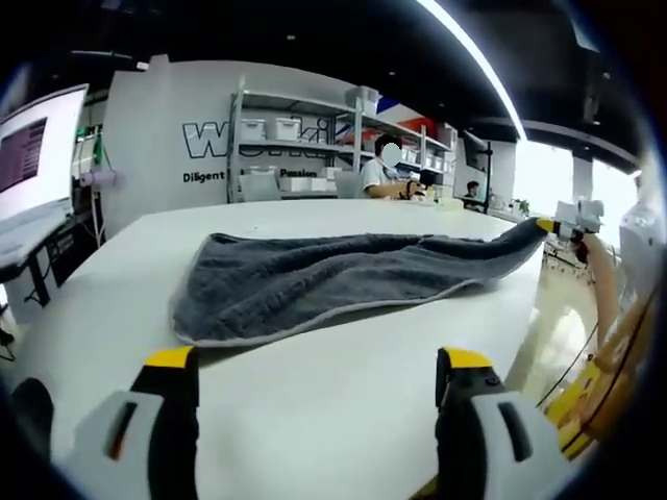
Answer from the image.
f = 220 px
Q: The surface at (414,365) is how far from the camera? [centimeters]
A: 19.2 cm.
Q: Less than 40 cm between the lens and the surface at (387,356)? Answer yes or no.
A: Yes.
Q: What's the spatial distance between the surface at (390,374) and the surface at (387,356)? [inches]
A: 1.0 in.
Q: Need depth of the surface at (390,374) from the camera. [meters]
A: 0.183 m.
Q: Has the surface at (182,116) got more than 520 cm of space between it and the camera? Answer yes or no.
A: No.
